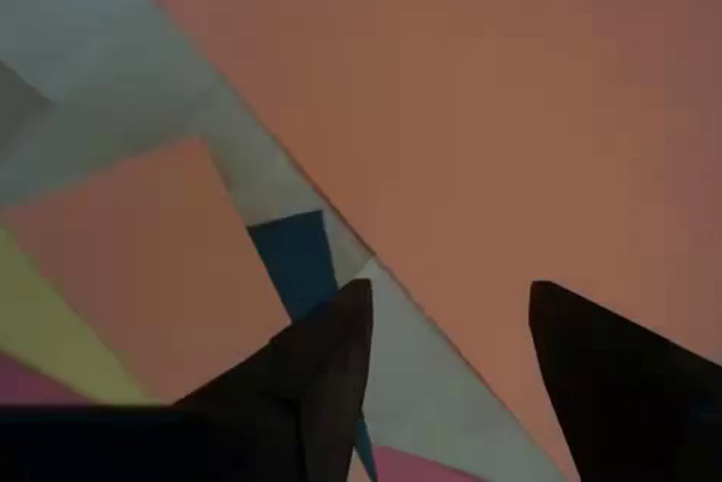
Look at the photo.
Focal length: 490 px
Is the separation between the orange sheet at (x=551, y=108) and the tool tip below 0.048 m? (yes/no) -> No
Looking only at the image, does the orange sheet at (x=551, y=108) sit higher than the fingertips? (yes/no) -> Yes
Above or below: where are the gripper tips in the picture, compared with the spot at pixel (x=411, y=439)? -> Above
